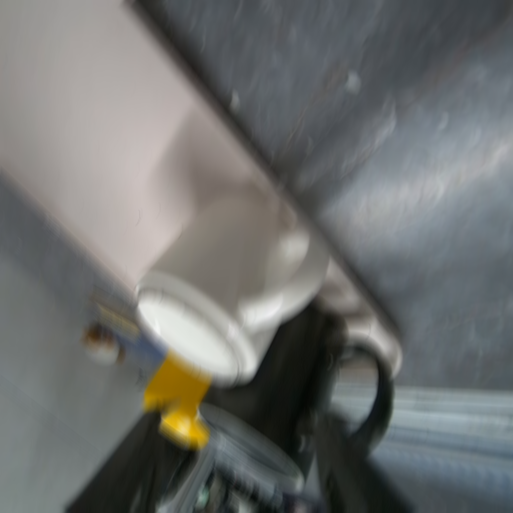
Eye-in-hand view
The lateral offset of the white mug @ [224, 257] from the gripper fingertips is 10 millimeters left.
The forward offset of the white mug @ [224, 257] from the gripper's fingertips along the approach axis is 71 millimeters.
